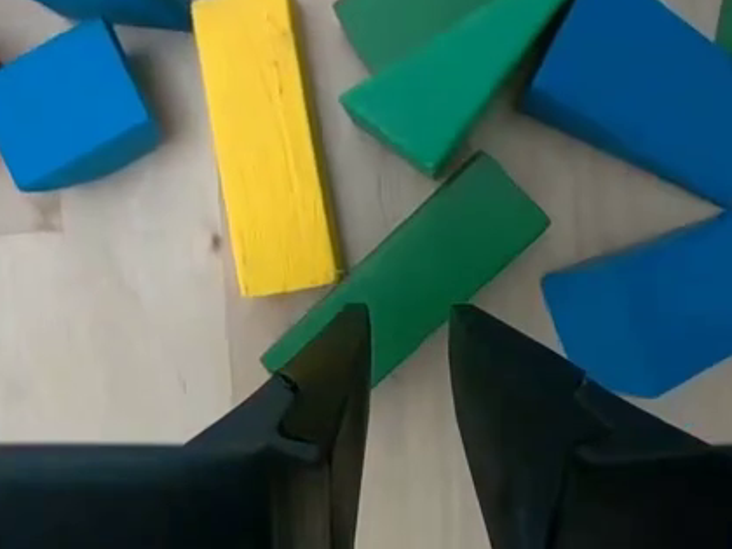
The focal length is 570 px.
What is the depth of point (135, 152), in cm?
14.8
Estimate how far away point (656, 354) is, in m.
0.120
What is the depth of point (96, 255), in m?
0.156
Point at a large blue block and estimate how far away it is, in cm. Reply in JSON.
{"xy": [61, 105], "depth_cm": 13.3}
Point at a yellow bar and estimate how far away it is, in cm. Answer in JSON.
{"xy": [267, 138], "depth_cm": 13.3}
